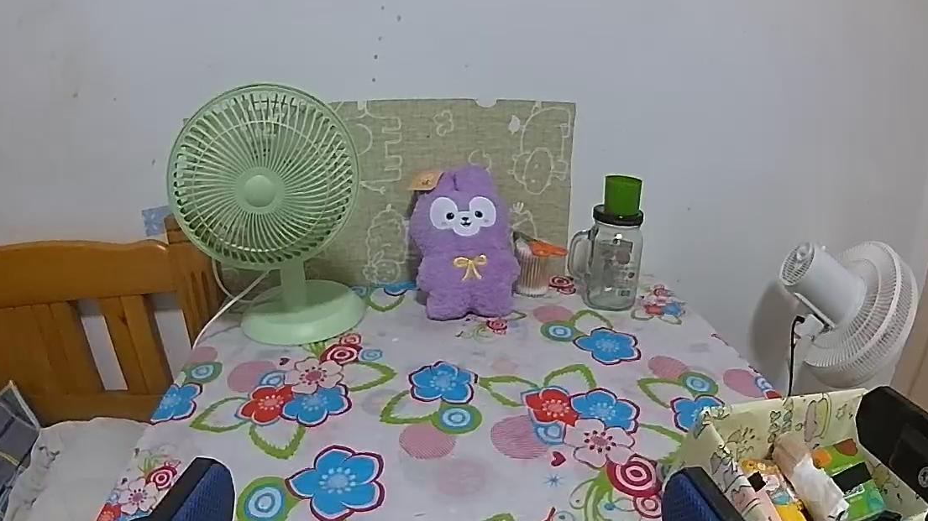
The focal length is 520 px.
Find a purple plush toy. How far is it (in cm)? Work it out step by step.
Location: (463, 254)
Endpoints: (415, 251), (513, 236)
Size in pixels = sqrt((513 - 415)^2 + (251 - 236)^2) = 99 px
Physical size: about 13.7 cm
Depth = focal length * physical size / size in pixels = 520 * 13.7 / 99 = 72.0 cm
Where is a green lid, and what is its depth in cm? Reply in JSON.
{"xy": [623, 196], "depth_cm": 65.4}
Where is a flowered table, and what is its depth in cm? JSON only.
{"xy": [440, 468], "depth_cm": 43.8}
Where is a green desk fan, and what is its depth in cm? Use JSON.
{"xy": [272, 225], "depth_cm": 53.1}
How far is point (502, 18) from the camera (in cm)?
65.7
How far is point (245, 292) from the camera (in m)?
0.779
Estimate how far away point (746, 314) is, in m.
0.921
